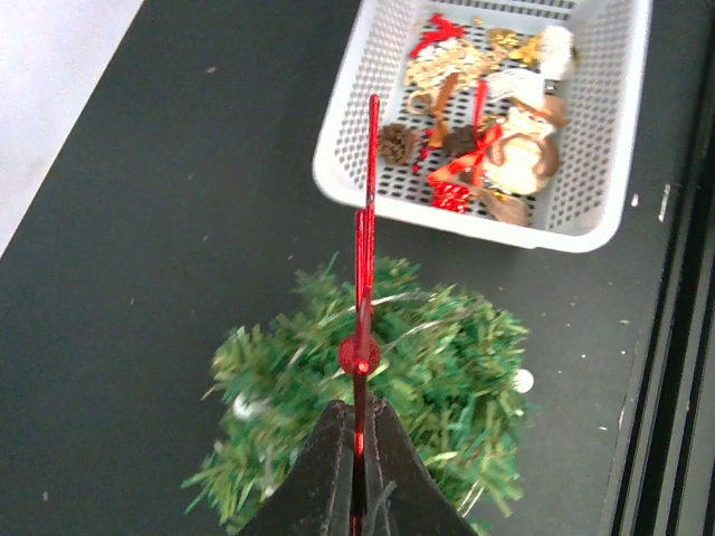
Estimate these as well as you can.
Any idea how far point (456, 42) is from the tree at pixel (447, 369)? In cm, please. around 47.0 centimeters
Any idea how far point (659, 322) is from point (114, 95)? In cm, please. around 68.8 centimeters
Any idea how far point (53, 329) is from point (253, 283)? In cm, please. around 23.3 centimeters
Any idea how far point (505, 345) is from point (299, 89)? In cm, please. around 43.0 centimeters
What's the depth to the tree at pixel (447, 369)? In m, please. around 0.184 meters
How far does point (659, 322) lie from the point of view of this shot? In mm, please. around 436 millimeters
